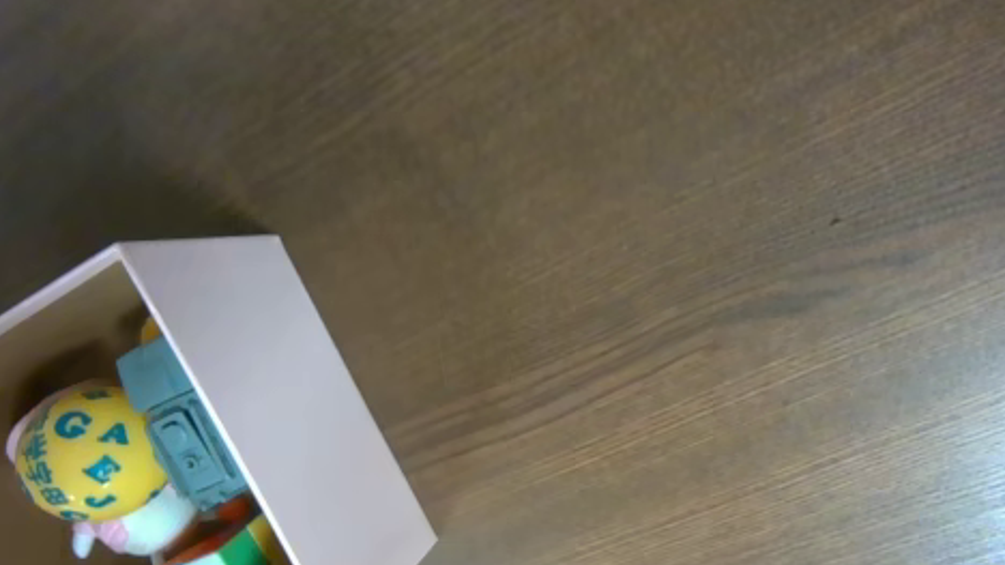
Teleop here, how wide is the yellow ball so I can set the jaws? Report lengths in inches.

2.4 inches

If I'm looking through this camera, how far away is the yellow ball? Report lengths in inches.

12.6 inches

